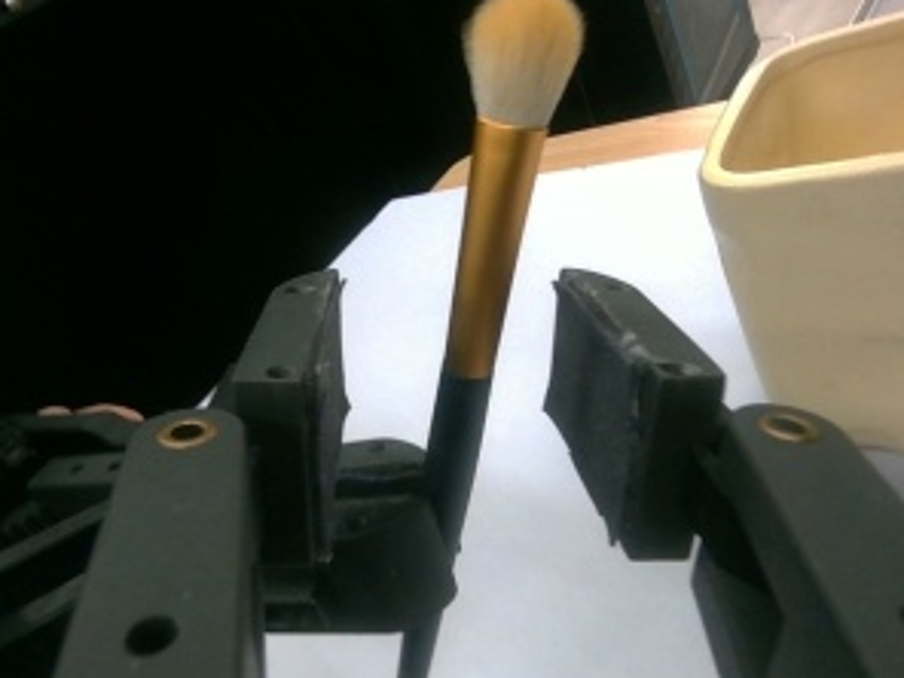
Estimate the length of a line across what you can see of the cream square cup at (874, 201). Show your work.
Real size ≈ 12.7 cm
Edges: (874, 22), (874, 444)
Size in the image = 444 − 22 = 422 px
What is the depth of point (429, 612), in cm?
11.1
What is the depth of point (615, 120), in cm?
144.3
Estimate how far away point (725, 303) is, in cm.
30.2
